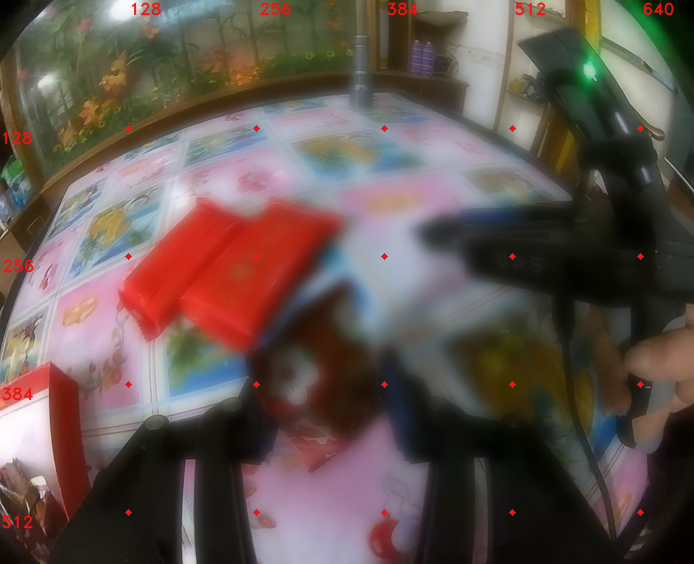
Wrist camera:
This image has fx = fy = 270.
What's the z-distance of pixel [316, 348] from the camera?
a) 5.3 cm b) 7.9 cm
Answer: b
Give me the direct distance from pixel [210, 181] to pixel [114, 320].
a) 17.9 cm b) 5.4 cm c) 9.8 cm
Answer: a
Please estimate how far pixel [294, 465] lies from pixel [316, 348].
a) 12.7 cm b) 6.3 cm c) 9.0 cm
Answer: b
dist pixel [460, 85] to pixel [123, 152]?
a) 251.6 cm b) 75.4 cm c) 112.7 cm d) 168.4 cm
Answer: d
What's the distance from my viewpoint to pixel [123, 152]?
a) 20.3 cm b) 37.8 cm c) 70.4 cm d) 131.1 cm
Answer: b
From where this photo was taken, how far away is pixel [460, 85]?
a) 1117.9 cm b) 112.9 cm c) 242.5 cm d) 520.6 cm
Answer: b
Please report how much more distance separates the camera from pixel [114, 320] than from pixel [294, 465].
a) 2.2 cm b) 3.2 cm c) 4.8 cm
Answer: c
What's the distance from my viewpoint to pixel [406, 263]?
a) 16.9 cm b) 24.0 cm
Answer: a
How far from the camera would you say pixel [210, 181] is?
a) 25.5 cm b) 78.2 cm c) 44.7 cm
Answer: a
